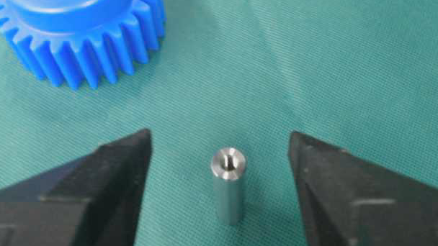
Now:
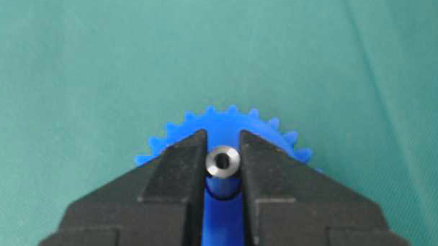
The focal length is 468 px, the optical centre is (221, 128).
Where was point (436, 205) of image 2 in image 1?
[265, 0]
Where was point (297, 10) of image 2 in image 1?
out of view
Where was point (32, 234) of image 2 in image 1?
out of view
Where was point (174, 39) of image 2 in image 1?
out of view
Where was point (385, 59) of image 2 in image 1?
out of view
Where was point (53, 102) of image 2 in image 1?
out of view
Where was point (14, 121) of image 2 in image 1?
out of view
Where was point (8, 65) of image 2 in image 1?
out of view
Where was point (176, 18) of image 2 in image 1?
out of view
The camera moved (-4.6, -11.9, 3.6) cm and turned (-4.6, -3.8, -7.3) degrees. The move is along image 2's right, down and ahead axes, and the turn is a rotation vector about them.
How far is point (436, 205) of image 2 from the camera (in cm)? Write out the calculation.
Match in image 1: (265, 0)
Lens distortion: small
Without the rotation = (265, 0) rotated by (4.6, 3.8, 7.3) degrees = (317, -34)
Parallax in y = -34 - 205 = -239 px
Pixels from centre = -34 - 128 = -162 px
Depth = (focal length * move down - pixels from centre * move ahead) / parallax = (468 * (-11.9) - (-162) * 3.6) / (-239) = (-5569.2 - (-583.2)) / (-239) = -4986 / (-239) = 20.9 cm
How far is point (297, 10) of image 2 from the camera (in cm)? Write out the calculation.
Match in image 1: out of view, so can't triangulate
Estimated depth ~ 25.8 cm
